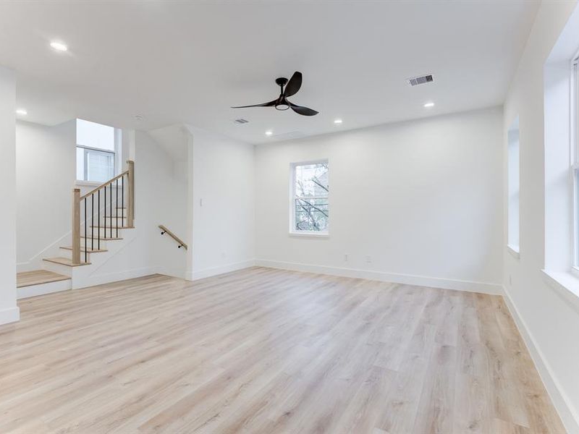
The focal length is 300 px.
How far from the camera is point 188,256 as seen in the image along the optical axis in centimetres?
522

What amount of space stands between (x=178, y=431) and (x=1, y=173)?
3.25m

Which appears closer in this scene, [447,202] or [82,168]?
[447,202]

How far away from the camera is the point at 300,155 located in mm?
6108

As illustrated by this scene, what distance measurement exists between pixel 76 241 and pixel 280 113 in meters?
3.71

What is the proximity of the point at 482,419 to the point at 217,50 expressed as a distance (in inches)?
134

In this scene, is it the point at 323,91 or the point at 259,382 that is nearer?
the point at 259,382

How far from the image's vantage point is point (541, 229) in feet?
7.39

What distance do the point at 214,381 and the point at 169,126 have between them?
177 inches

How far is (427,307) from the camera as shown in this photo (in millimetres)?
3765

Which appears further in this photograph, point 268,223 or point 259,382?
point 268,223

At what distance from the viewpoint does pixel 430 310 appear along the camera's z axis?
365 centimetres

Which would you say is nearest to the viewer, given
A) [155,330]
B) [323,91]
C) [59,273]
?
[155,330]

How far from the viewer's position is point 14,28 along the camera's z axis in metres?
2.40

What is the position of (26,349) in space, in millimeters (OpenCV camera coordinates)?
(-2254, 1136, 2456)

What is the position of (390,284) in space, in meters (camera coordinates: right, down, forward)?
(1.65, 1.11, 4.97)

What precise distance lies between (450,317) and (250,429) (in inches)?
108

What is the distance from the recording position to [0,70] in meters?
2.98

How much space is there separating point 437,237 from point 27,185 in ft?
22.3

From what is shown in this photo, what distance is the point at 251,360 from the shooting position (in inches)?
92.9

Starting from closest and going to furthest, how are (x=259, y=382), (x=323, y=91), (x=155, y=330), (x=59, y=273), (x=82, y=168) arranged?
(x=259, y=382) → (x=155, y=330) → (x=323, y=91) → (x=59, y=273) → (x=82, y=168)

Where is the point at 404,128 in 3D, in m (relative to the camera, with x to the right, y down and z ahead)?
(1.92, -1.48, 5.07)

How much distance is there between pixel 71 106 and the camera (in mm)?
4107
